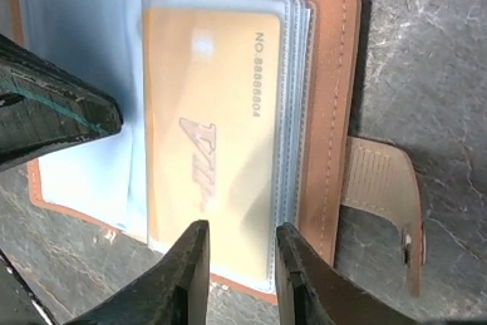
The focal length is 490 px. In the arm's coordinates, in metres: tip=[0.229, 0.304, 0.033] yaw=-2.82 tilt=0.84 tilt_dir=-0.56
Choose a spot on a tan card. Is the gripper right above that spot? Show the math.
Tan card: pixel (212, 129)
Going straight down, the gripper lands at: (267, 218)
Gap right in the picture ≈ -0.022 m
Gap up in the picture ≈ 0.027 m
Picture right, in the arm's axes = (cos(yaw), sin(yaw)) = (cos(-2.82), sin(-2.82)) = (-0.949, -0.316)
Picture up, in the arm's axes = (-sin(yaw), cos(yaw)) = (0.316, -0.949)
Move = gap right × picture right + gap up × picture up = -0.022 × (-0.949, -0.316) + 0.027 × (0.316, -0.949) = (0.029, -0.019) m
Goal = tip + move = (0.229, 0.304) + (0.029, -0.019) = (0.258, 0.285) m
Distance to move = √(0.029² + (-0.019)²) = 0.035 m
Lined up (within 0.02 m)? 0.035 ≥ 0.02, so no
